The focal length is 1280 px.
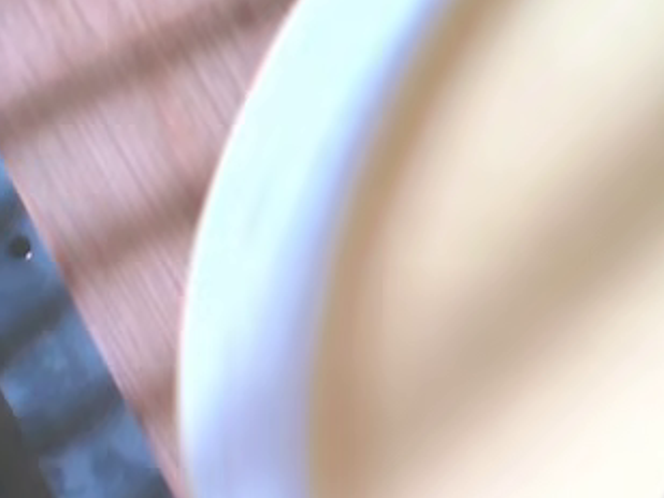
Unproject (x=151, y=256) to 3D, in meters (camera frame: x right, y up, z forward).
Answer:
(-0.027, -0.001, 0.190)

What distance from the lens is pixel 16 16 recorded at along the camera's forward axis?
19.3cm

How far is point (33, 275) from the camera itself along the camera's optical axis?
0.268 metres

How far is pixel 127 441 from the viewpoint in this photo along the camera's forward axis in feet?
0.863

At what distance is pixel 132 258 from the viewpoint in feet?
0.623

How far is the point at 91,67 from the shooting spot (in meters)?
0.193

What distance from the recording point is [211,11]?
7.74 inches

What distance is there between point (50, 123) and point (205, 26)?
0.091 ft

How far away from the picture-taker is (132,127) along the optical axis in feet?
0.632

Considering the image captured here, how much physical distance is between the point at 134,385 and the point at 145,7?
0.058 metres

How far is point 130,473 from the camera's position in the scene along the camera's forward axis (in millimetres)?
262

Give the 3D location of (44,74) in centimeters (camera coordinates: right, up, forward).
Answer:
(-4.3, 2.6, 19.2)

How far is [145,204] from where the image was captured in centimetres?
19.1

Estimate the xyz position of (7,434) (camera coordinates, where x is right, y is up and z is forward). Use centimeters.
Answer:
(-6.7, -3.8, 26.2)
